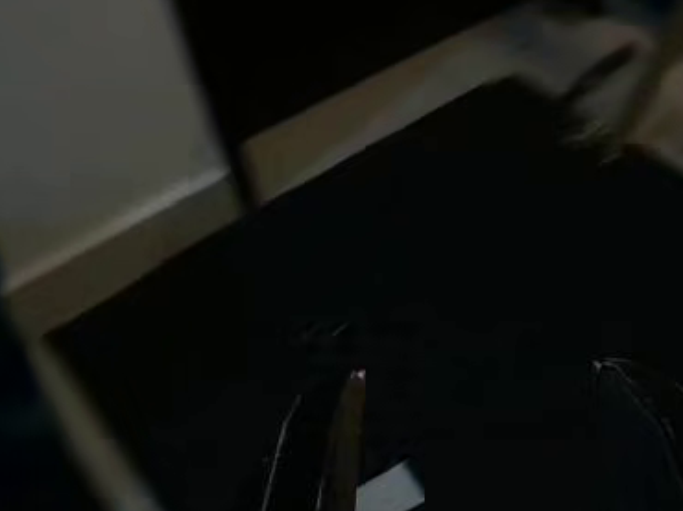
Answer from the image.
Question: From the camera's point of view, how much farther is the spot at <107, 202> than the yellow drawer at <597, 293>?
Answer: I'd need a view that shows the yellow drawer, and this one doesn't.

Question: distance from camera to the spot at <661, 183>?
Answer: Maybe 1.078 m.

Question: i need the depth for the spot at <102, 380>
Answer: Around 1.002 m.

